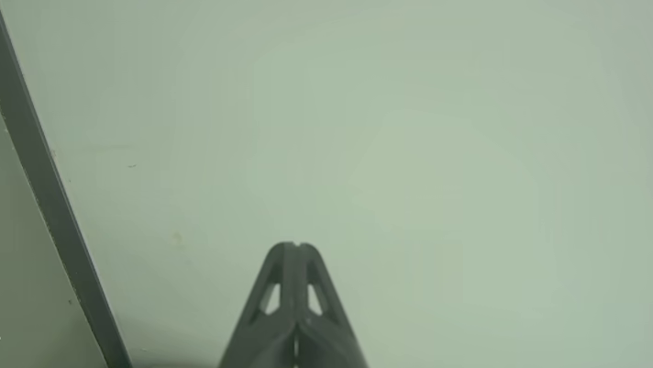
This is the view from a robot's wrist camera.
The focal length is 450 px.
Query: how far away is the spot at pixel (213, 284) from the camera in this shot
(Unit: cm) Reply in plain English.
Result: Seen from the camera, the spot at pixel (213, 284) lies at a depth of 71.9 centimeters.
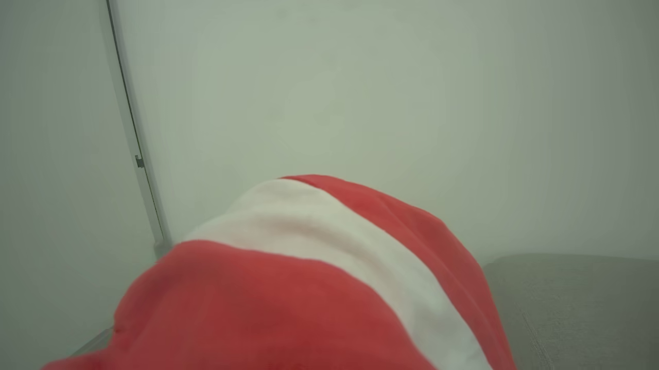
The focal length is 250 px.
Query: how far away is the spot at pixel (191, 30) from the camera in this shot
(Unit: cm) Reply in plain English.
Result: Seen from the camera, the spot at pixel (191, 30) lies at a depth of 56.1 centimeters.
